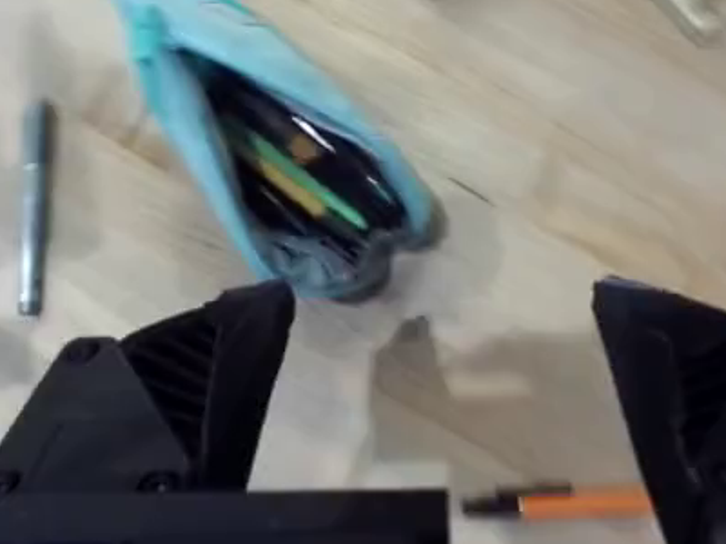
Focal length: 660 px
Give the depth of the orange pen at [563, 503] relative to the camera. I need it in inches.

The orange pen at [563, 503] sits about 14.6 inches away.

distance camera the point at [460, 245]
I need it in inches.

I'd estimate 16.0 inches.

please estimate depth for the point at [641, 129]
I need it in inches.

The camera is 15.6 inches from the point at [641, 129].

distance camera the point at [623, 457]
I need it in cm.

37.7 centimetres.

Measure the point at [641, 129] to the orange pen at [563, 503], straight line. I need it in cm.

They're about 23.0 centimetres apart.

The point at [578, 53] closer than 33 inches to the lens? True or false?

true

